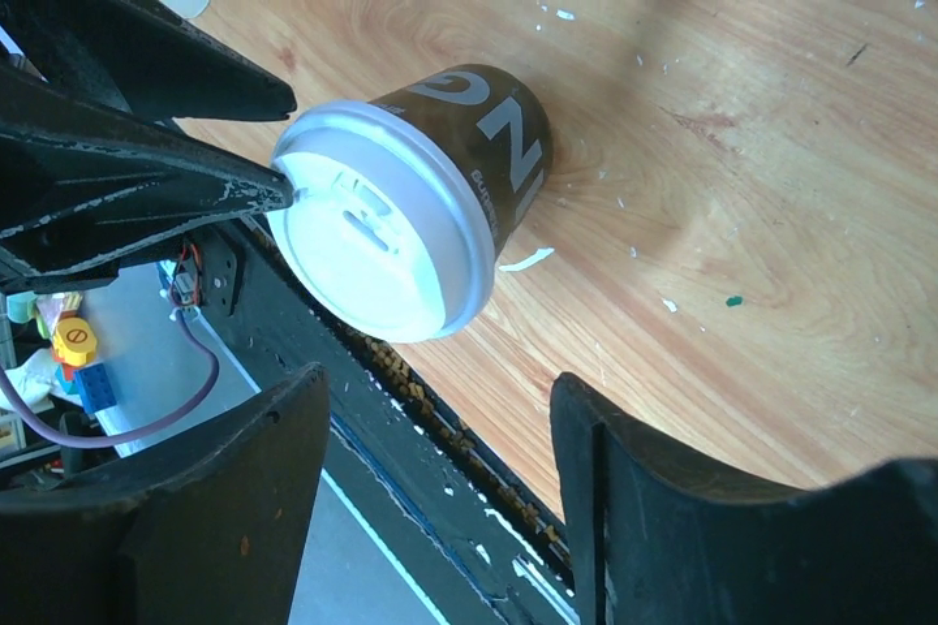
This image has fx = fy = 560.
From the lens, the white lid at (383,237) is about 16.9 centimeters away.
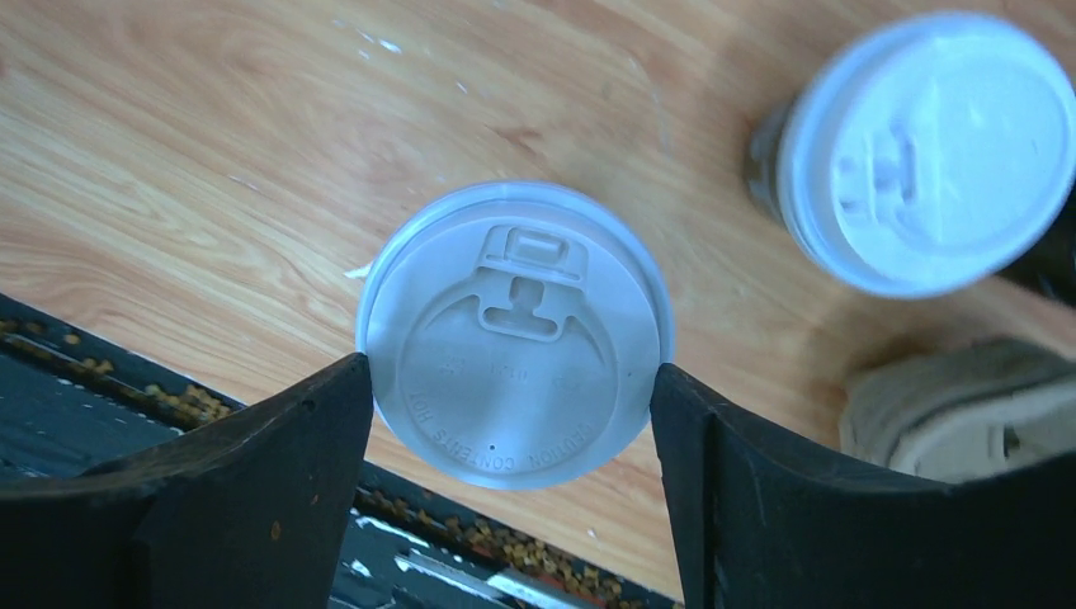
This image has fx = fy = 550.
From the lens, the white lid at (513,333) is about 13.8 centimeters away.
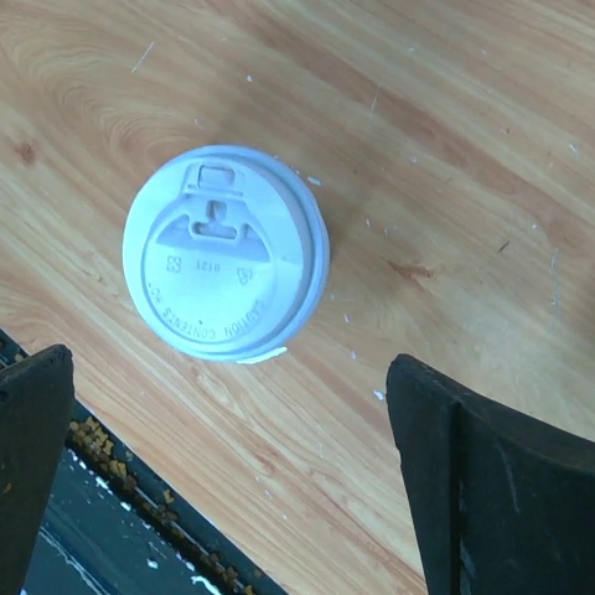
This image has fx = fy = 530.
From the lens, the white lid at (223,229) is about 21.0 centimeters away.
